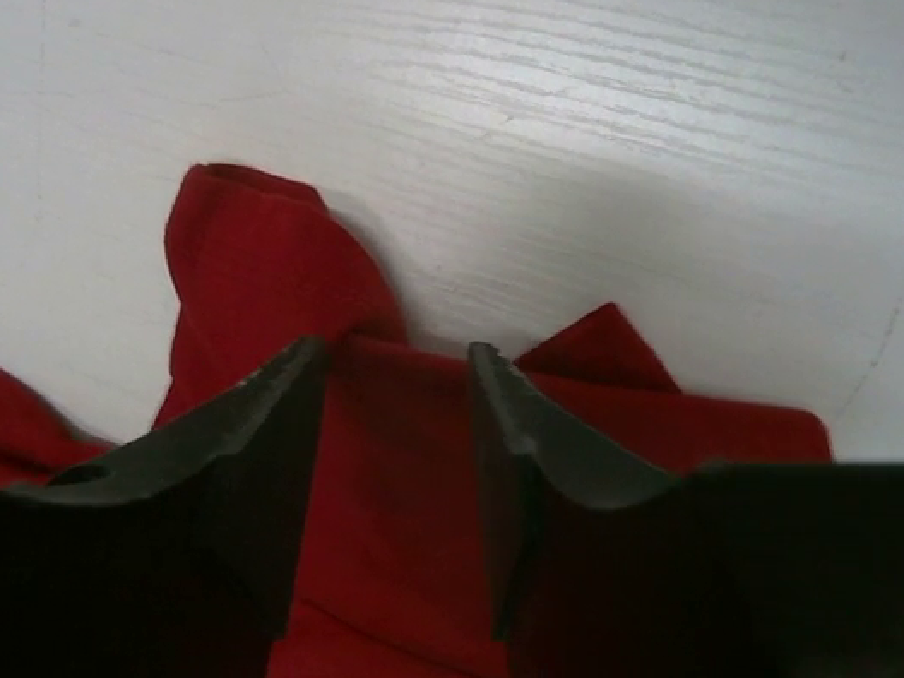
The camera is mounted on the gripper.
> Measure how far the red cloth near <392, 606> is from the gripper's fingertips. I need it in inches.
roughly 3.9 inches
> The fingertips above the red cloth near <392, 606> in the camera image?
yes
